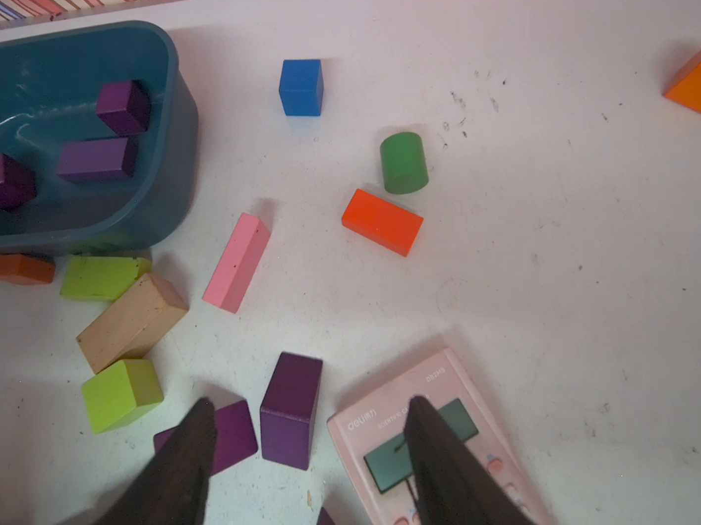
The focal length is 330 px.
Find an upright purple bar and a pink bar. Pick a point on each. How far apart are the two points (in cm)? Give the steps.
Upright purple bar: at (291, 409), depth ≈ 18.8 cm
Pink bar: at (238, 262), depth ≈ 22.1 cm
Offset in the image plane ≈ 8.3 cm
Depth offset = 22.1 − 18.8 = 3.3 cm
Total distance = √(offset in the image plane² + depth offset²) = √(8.3² + 3.3²) = 8.9 cm
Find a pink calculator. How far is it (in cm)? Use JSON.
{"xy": [456, 378], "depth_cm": 18.9}
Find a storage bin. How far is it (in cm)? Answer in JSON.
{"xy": [168, 177], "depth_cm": 22.8}
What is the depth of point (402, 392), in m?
0.19
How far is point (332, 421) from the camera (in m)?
0.19
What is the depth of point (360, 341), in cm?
22.0
